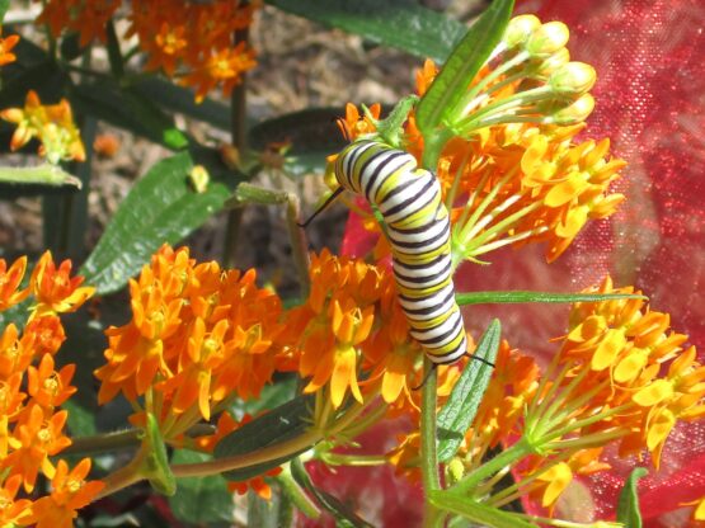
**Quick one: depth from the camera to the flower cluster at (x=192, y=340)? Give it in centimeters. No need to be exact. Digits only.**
32

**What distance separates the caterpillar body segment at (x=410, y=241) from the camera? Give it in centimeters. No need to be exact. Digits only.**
30

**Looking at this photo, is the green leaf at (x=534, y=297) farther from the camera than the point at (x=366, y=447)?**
no

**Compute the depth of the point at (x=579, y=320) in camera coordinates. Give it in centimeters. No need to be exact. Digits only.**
34

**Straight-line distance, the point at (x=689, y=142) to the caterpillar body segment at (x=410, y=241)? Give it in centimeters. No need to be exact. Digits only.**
10

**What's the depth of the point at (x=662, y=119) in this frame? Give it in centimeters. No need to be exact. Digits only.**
38

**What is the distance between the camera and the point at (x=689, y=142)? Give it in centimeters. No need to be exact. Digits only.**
38

